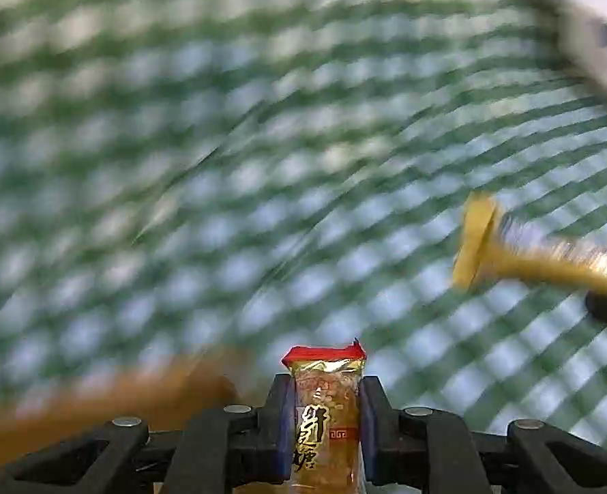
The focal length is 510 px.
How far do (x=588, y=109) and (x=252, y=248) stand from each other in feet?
2.28

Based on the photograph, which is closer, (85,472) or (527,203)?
(85,472)

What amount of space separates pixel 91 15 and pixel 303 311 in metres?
0.36

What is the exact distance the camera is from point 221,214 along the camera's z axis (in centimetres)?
54.4

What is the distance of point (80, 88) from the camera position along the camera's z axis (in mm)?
453

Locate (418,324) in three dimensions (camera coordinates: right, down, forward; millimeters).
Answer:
(109, 73, 472)

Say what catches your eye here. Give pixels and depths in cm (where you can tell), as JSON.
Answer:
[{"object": "desk", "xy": [138, 47], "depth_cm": 46.8}, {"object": "amber candy packet", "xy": [324, 443]}]

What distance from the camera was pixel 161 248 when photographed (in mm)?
504

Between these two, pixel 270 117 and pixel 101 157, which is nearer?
pixel 101 157

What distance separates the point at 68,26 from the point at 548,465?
50.5 centimetres

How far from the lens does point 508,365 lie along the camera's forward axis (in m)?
0.44

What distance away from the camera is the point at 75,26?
1.394ft

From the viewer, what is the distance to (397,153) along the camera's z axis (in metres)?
0.64

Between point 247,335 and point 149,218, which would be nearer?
point 247,335

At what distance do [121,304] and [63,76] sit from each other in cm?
23.0

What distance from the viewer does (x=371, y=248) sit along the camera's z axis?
1.747ft

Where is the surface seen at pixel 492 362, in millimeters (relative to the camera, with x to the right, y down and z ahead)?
(176, 108, 445)

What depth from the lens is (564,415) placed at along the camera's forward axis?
0.40m
